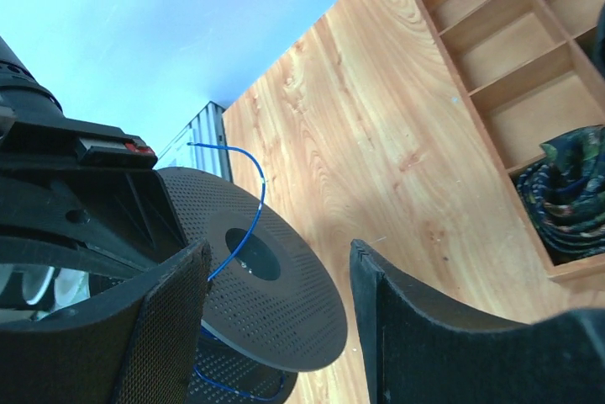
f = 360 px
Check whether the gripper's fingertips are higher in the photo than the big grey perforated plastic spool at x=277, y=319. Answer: yes
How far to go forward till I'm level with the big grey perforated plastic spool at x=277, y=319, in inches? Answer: 0.5
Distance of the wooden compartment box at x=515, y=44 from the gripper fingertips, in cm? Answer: 35.9
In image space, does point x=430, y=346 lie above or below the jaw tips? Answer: below
